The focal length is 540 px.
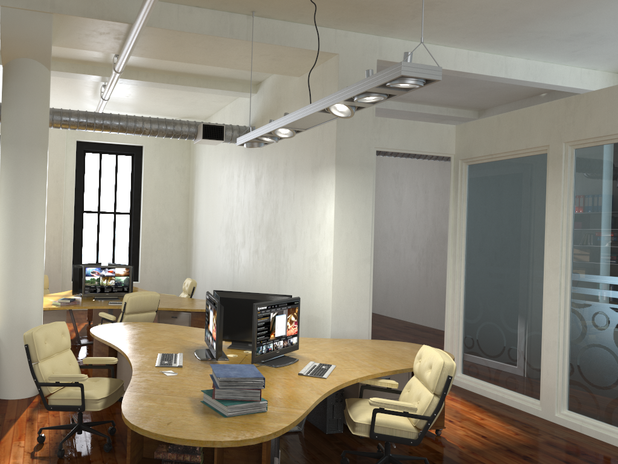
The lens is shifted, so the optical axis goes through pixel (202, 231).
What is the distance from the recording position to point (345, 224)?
21.8 feet

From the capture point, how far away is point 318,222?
696cm

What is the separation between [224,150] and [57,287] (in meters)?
4.91

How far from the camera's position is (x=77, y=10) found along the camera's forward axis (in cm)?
571

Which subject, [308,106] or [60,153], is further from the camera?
[60,153]

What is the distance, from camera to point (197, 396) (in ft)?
12.1

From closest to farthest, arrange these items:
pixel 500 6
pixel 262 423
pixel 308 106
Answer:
pixel 262 423
pixel 308 106
pixel 500 6

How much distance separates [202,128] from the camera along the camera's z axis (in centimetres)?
876

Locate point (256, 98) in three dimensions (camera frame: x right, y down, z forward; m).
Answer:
(0.93, -2.28, 9.18)

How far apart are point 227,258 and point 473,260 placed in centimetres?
457

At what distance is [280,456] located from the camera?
4538mm

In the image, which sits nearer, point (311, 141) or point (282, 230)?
point (311, 141)

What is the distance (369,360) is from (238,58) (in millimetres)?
4098

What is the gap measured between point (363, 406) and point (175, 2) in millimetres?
4596

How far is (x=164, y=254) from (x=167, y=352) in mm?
8083

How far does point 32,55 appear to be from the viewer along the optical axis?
5.81 meters

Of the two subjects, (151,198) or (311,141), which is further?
(151,198)

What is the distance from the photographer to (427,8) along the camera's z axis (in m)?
5.92

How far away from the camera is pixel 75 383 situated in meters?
4.36

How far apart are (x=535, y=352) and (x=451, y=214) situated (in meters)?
1.99

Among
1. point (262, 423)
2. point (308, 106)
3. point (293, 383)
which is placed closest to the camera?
point (262, 423)

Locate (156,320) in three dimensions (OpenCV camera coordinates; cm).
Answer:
(-96, 187, 1134)

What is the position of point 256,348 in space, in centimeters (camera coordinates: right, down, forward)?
(46, 98, 452)
